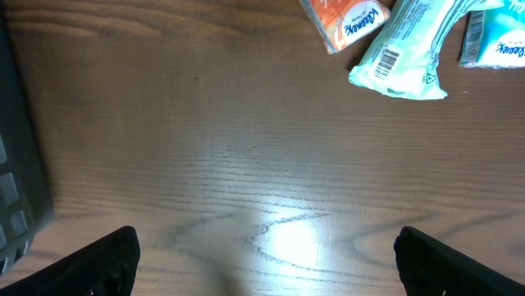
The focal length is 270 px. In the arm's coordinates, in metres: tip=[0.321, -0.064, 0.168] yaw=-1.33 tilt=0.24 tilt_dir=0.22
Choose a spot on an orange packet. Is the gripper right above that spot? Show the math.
Orange packet: at (345, 19)
Going straight down, the gripper lands at: (262, 144)
Error right in the image ≈ 0.064 m
Error up in the image ≈ 0.109 m
Image right, in the arm's axes = (cos(yaw), sin(yaw)) = (cos(-1.33), sin(-1.33)) = (0.238, -0.971)
Image up, in the arm's axes = (-sin(yaw), cos(yaw)) = (0.971, 0.238)
Move = error right · image right + error up · image up = 0.064 · (0.238, -0.971) + 0.109 · (0.971, 0.238) = (0.121, -0.036) m
Target = tip + move = (0.321, -0.064) + (0.121, -0.036) = (0.442, -0.100) m
Distance to move = √(0.121² + (-0.036)²) = 0.126 m
Lined up (within 0.02 m)? 0.126 ≥ 0.02, so no
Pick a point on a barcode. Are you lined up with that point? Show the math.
Barcode: at (389, 56)
Going straight down, the gripper lands at: (262, 144)
Error right in the image ≈ 0.102 m
Error up in the image ≈ 0.082 m
Image right, in the arm's axes = (cos(yaw), sin(yaw)) = (cos(-1.33), sin(-1.33)) = (0.238, -0.971)
Image up, in the arm's axes = (-sin(yaw), cos(yaw)) = (0.971, 0.238)
Move = error right · image right + error up · image up = 0.102 · (0.238, -0.971) + 0.082 · (0.971, 0.238) = (0.104, -0.080) m
Target = tip + move = (0.321, -0.064) + (0.104, -0.080) = (0.425, -0.144) m
Distance to move = √(0.104² + (-0.080)²) = 0.131 m
Lined up (within 0.02 m)? 0.131 ≥ 0.02, so no
